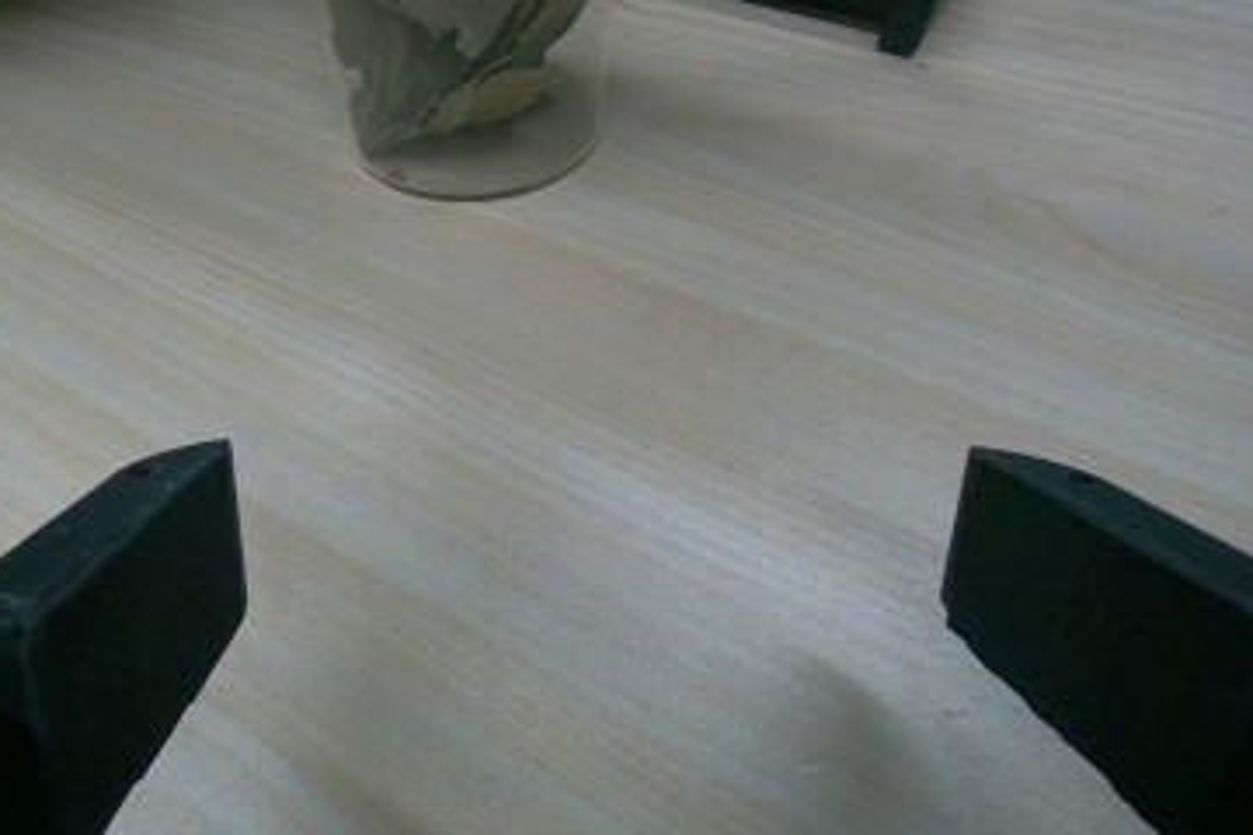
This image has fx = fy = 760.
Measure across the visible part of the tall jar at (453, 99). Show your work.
Real span ≈ 5.8 cm
Edge pixels: (346, 99), (600, 99)
Span in pixels = 600 − 346 = 254 px
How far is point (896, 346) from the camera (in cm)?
14.7
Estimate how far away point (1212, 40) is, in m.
0.206
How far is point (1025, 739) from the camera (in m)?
0.104
